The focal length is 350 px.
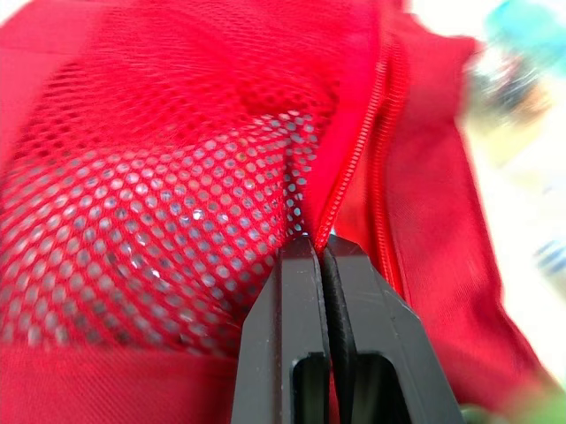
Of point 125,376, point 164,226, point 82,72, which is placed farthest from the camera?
point 82,72

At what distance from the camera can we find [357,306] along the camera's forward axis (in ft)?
0.212

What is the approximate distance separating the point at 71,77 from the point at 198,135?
5.6 cm

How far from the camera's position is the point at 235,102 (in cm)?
12.1

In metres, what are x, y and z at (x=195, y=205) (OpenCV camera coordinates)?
(-0.025, -0.002, 0.097)

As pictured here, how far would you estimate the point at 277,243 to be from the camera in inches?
3.68

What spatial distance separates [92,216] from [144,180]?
0.017 m

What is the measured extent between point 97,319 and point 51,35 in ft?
0.388

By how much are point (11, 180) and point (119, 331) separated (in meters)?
0.056

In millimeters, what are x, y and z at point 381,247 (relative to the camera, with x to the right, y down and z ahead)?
(30, 11, 106)

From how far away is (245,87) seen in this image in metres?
0.124

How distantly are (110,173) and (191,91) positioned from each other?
0.141 ft

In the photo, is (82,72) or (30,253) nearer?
(30,253)

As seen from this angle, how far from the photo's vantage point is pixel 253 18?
136mm

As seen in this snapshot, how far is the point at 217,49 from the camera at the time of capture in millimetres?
131

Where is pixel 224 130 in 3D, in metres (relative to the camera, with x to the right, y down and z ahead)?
(-0.020, -0.027, 0.114)

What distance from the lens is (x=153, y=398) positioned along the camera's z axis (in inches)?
2.71

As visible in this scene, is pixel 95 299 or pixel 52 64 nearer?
pixel 95 299

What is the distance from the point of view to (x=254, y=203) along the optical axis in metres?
0.100

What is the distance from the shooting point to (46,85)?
120 mm

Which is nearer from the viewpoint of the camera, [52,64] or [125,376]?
[125,376]

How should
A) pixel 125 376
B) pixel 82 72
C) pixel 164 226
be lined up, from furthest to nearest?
pixel 82 72
pixel 164 226
pixel 125 376

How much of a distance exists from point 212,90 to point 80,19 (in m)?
0.067
